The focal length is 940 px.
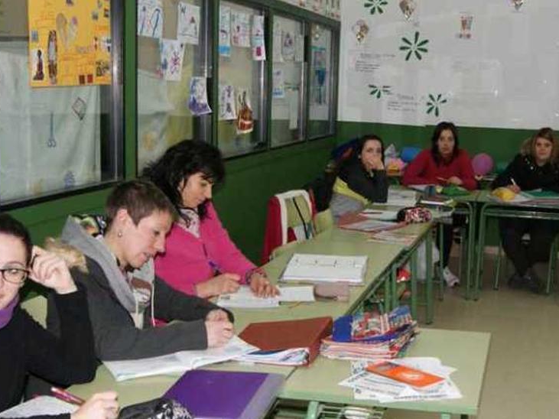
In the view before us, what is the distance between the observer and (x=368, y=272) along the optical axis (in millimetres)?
4079

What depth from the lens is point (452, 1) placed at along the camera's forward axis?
8300 millimetres

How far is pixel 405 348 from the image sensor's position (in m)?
2.92

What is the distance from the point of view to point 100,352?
2694 millimetres

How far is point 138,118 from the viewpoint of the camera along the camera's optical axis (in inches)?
186

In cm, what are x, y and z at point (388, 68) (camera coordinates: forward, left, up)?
(853, -100, 130)

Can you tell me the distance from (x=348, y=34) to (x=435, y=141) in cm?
159

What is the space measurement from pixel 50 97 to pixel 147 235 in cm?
132

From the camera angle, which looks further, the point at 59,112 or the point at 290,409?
the point at 59,112

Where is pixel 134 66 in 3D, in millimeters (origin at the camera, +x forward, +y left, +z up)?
(4540, 688, 681)

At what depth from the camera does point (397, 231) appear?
530 centimetres

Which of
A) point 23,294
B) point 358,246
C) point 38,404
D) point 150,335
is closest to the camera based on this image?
point 38,404

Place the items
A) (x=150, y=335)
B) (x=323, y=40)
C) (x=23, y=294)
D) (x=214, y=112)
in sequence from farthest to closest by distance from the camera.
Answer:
1. (x=323, y=40)
2. (x=214, y=112)
3. (x=23, y=294)
4. (x=150, y=335)

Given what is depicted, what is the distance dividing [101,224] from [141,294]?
11.0 inches

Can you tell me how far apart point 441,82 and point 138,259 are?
601 cm

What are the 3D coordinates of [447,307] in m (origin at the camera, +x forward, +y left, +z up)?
(6.53, -1.18, -0.69)

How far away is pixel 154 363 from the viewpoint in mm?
2676

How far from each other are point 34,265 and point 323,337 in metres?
0.94

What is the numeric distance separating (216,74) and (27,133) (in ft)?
6.56

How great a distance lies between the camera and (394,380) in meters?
2.61

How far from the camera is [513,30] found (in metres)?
8.18

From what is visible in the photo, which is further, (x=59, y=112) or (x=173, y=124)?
(x=173, y=124)

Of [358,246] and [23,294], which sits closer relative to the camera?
[23,294]
